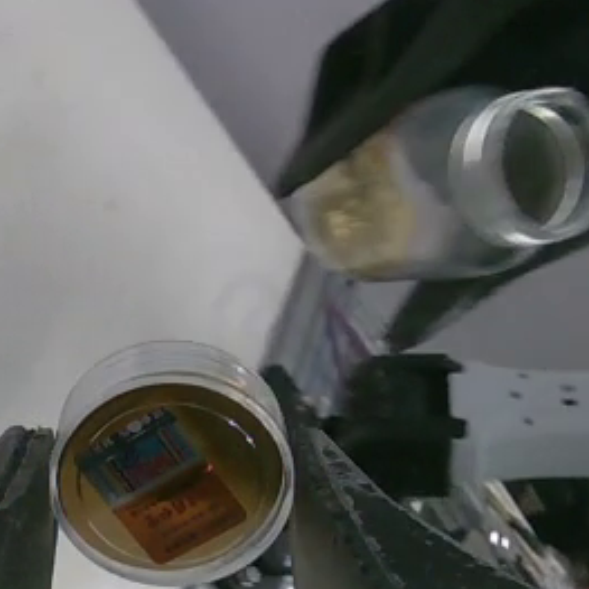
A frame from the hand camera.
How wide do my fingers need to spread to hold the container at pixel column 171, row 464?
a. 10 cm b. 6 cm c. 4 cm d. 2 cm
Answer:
c.
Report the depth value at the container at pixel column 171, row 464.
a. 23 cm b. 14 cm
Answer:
b.
